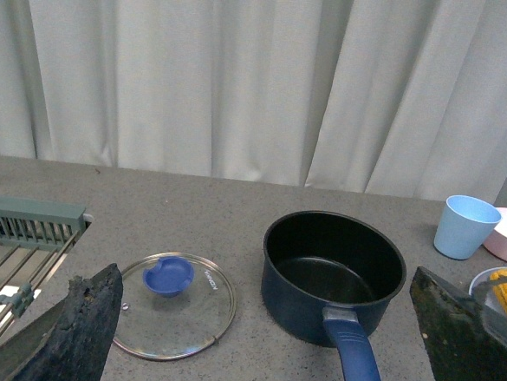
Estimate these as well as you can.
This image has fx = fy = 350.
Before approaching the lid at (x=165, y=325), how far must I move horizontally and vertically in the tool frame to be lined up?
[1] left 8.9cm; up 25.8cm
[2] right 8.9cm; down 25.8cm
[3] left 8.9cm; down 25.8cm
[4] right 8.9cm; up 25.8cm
3
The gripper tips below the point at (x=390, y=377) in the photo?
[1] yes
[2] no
2
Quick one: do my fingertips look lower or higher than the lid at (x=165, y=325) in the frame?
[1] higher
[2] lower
1
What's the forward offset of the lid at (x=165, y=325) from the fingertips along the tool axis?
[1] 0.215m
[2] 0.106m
1
